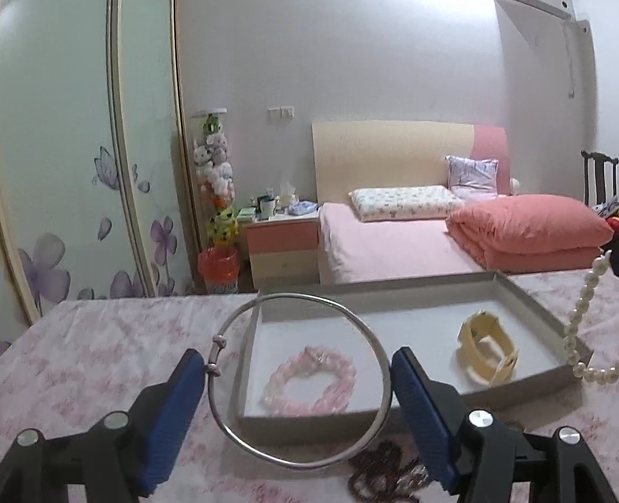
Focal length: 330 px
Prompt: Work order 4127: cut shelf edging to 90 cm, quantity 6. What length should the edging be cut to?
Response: 90 cm

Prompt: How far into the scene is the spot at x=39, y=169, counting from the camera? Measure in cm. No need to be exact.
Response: 77

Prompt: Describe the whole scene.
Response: Two dark gripper fingers hold a thin metal bangle over a table with a floral cover, where a shallow white and grey tray holds a pink beaded bracelet and a yellowish band. Behind the table is a bed with pink bedding and a folded pink quilt, next to a bedside cabinet. Pale green wardrobe doors with purple flowers and butterflies stand on the left.

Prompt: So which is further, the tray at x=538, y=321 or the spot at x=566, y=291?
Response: spot at x=566, y=291

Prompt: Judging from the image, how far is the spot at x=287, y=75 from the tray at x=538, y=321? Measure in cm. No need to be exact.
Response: 217

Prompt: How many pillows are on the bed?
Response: There are two pillows on the bed.

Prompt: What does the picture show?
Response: A robot gripper holds a silver-coloured bangle above a table in a bedroom, with a shallow tray of jewellery behind it.

